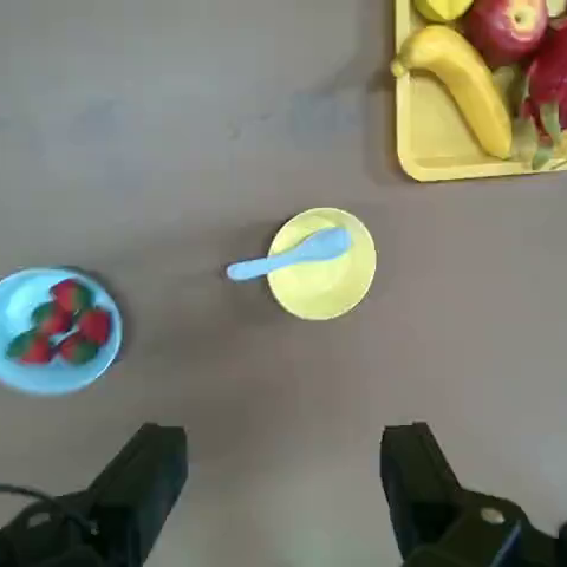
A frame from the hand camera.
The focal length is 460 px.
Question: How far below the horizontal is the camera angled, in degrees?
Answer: About 70 degrees.

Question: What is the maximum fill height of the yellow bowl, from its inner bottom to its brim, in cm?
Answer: About 4.2 centimeters.

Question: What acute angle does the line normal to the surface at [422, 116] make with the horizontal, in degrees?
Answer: About 89 degrees.

